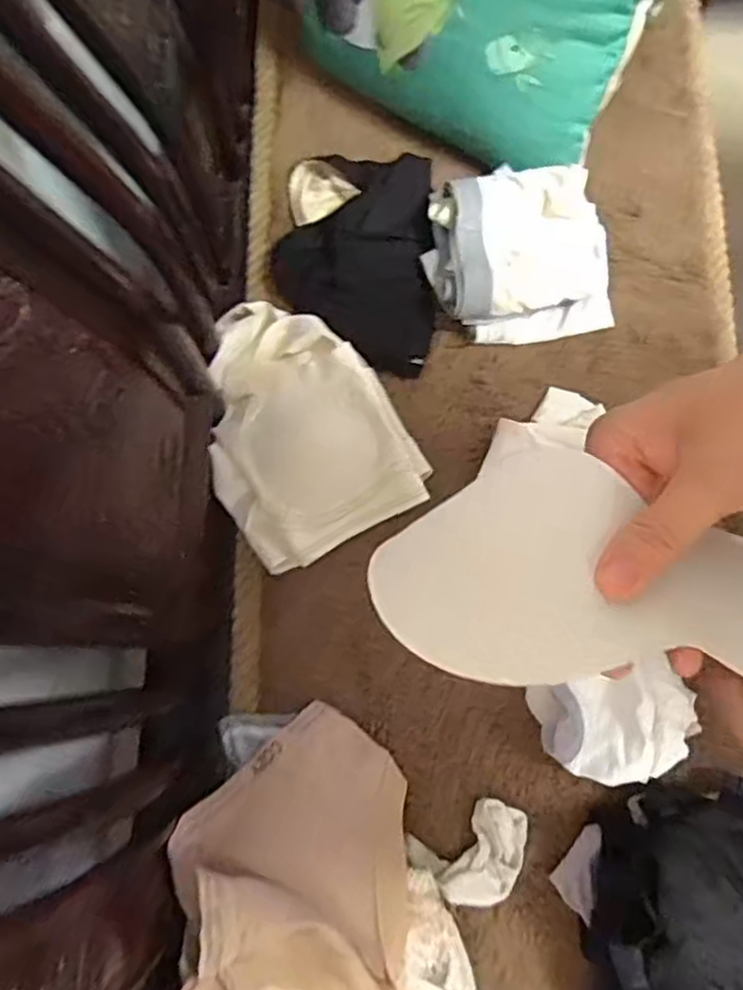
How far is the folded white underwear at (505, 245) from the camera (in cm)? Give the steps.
Opposite edges: (420, 257), (608, 257)
Real size ≈ 18.8 cm
Apparent size = 608 - 420 = 188 px
Focal length ≈ 700 px
Distance = focal length · real size / apparent size = 700 · 18.8 / 188 = 70.0 cm
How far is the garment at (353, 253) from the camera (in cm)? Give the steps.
Opposite edges: (405, 153), (405, 378)
Real size ≈ 22.9 cm
Apparent size = 378 - 153 = 225 px
Distance = focal length · real size / apparent size = 700 · 22.9 / 225 = 71.2 cm
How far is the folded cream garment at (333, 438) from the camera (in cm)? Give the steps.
Opposite edges: (225, 314), (356, 536)
Real size ≈ 24.4 cm
Apparent size = √((356 - 225)² + (536 - 314)²) = 258 px
Distance = focal length · real size / apparent size = 700 · 24.4 / 258 = 66.2 cm
